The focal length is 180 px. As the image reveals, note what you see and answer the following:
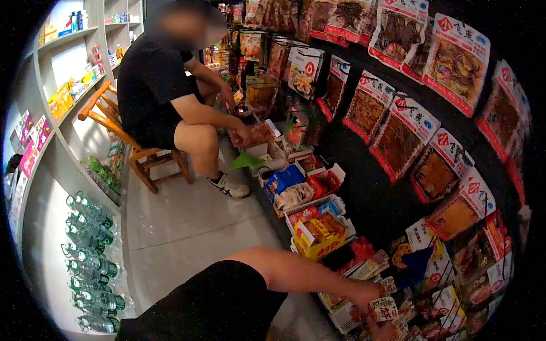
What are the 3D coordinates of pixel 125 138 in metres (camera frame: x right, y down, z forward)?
(-0.771, -0.144, 0.682)

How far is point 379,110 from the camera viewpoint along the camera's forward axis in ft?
1.61

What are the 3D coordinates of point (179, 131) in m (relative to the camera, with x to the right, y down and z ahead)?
(-0.353, -0.129, 0.603)

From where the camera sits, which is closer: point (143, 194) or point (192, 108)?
point (192, 108)

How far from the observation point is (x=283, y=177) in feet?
2.77

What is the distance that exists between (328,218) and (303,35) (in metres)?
0.86

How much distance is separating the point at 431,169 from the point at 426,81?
271mm

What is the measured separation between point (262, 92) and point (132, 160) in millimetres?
926

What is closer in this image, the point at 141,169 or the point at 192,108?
the point at 192,108

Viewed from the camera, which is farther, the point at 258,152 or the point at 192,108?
the point at 258,152

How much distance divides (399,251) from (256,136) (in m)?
0.94

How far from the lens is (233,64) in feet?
5.28

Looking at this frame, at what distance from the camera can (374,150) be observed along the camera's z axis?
55.2 cm

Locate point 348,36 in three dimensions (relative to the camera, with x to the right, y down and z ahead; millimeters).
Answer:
(223, -368, 361)

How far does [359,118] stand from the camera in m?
0.58

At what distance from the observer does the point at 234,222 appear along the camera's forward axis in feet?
4.13

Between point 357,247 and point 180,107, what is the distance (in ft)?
3.04

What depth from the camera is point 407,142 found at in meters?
0.41

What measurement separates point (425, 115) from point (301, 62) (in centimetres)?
58.2

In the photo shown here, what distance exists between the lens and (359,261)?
1.919 feet

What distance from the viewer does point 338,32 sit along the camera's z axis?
38.5 cm
